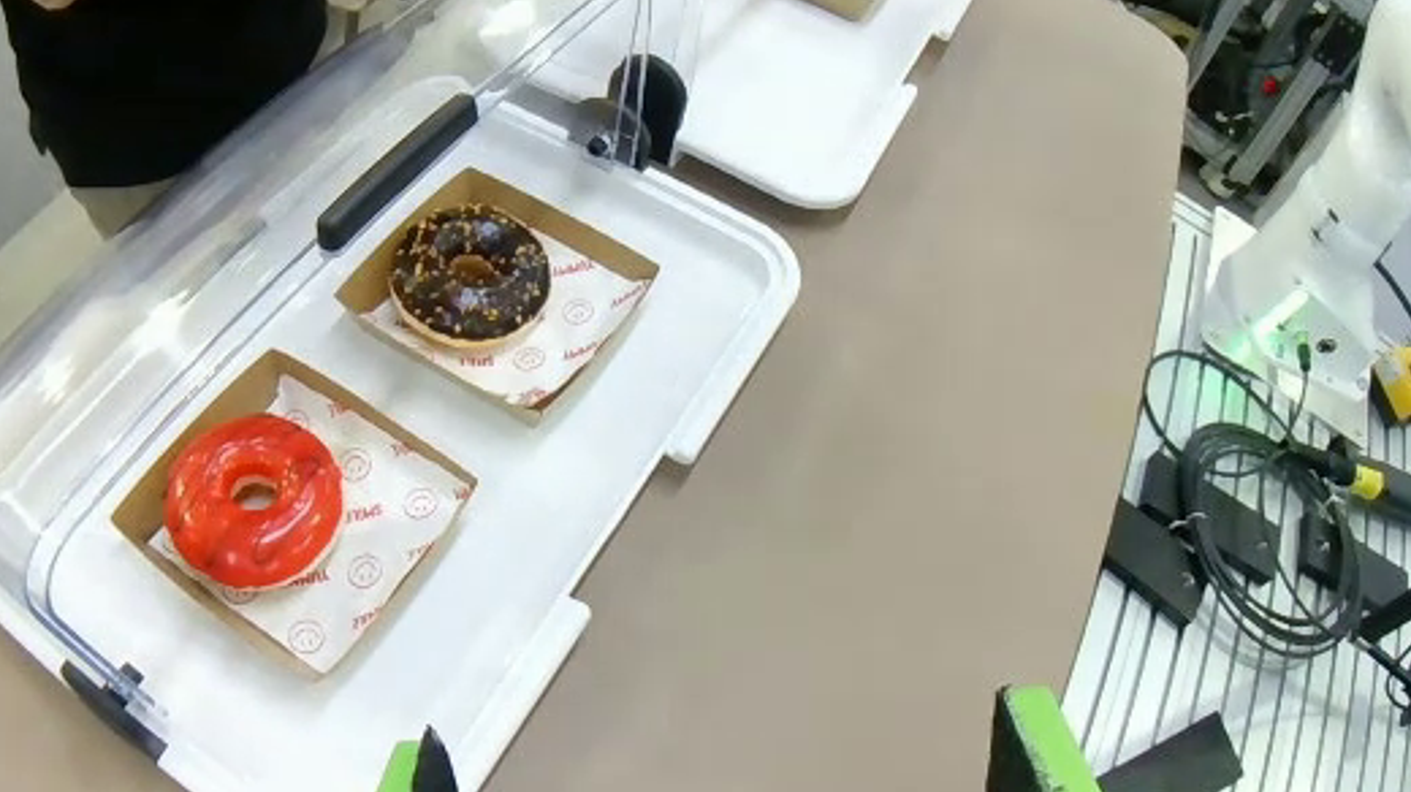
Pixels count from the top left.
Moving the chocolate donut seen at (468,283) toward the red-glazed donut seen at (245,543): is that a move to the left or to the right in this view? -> left
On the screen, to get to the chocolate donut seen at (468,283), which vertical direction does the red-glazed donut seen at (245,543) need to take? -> up
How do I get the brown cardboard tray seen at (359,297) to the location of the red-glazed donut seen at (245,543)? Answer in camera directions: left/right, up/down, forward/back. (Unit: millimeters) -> 29 mm to the left / 131 mm down / 97 mm back
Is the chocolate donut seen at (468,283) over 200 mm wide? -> no
